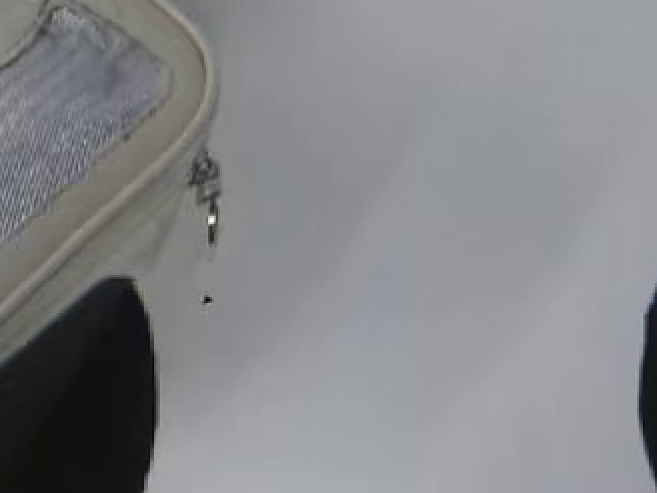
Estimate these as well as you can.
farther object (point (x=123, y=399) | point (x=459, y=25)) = point (x=459, y=25)
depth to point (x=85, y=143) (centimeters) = 25.6
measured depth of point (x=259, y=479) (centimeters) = 38.8
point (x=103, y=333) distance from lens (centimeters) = 10.5
